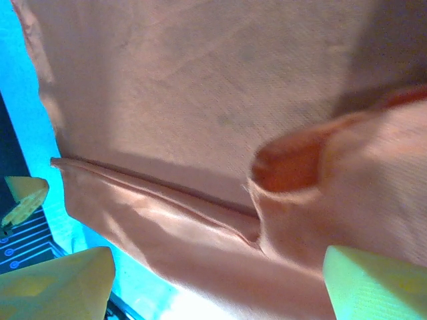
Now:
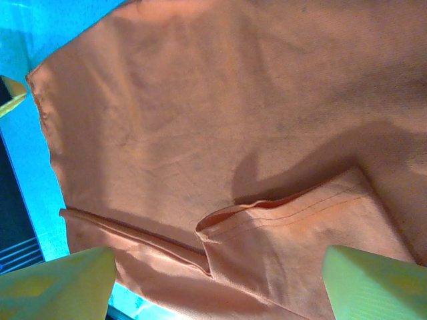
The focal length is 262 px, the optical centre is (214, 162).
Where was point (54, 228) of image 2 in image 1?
[57, 203]
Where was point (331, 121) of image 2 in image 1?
out of view
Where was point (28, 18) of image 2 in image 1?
out of view
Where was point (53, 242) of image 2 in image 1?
[57, 217]
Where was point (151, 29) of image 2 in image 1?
out of view
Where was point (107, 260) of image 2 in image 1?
on the gripper
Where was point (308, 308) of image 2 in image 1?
out of view
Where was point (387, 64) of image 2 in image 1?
out of view
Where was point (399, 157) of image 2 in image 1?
out of view
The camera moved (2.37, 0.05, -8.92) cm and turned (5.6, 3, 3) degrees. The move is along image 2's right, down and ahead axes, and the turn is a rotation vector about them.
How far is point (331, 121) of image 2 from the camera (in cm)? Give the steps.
Match in image 1: out of view, so can't triangulate
Depth ≈ 16.1 cm
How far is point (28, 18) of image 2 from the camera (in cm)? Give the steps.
Match in image 1: out of view, so can't triangulate
Depth ≈ 38.7 cm
